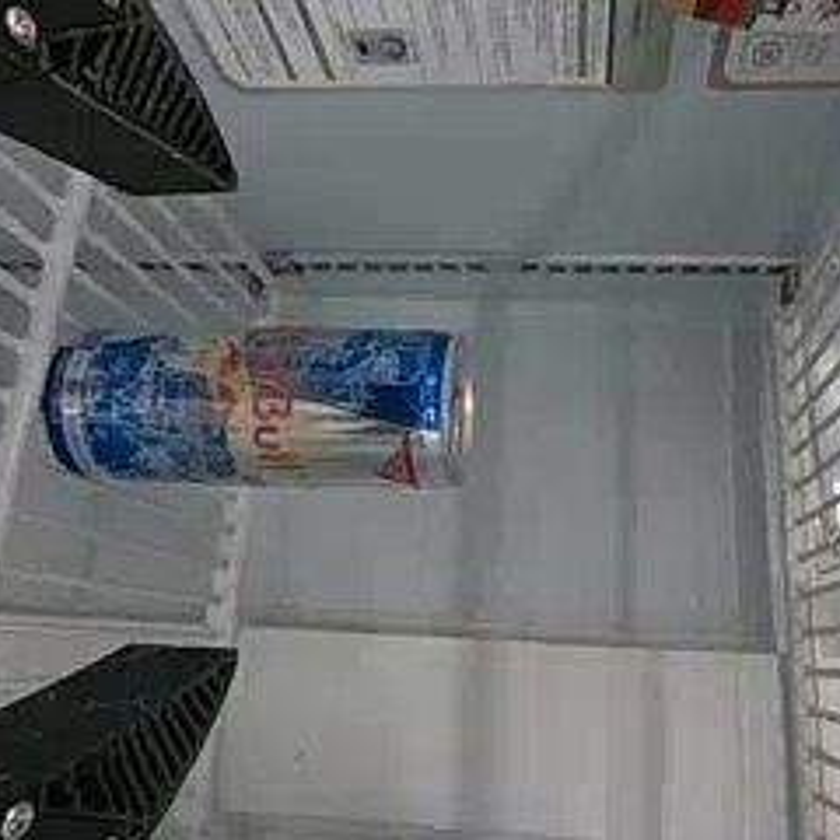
What size is the can at pixel (348, 407) along its longest edge in mm? Best guess, 135 mm.
How wide must the gripper open to fit around the can at pixel (348, 407) in mm? Looks like 49 mm.
Estimate depth: the can at pixel (348, 407). I need it in mm. About 231 mm from the camera.
